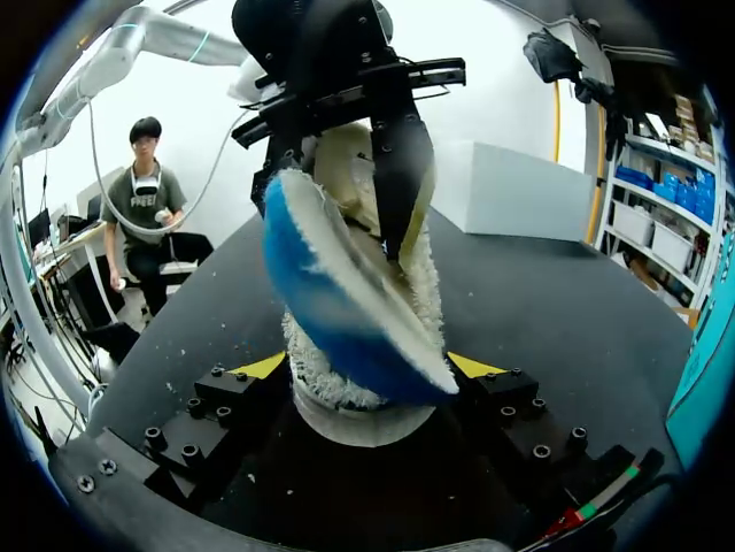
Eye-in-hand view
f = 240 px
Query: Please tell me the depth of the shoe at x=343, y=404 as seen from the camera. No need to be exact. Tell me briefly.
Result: 8 centimetres.
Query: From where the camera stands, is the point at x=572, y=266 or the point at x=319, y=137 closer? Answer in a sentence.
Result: It's the point at x=319, y=137.
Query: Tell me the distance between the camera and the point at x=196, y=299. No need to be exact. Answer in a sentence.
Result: The depth is 18 centimetres.
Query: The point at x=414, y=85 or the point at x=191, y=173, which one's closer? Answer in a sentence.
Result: The point at x=414, y=85 is closer to the camera.
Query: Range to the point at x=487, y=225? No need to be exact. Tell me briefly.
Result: 34 centimetres, roughly.
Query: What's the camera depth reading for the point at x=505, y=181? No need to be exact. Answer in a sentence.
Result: The depth is 31 centimetres.
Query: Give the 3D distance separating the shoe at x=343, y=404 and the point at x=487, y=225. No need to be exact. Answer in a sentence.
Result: I'd say 35 centimetres.
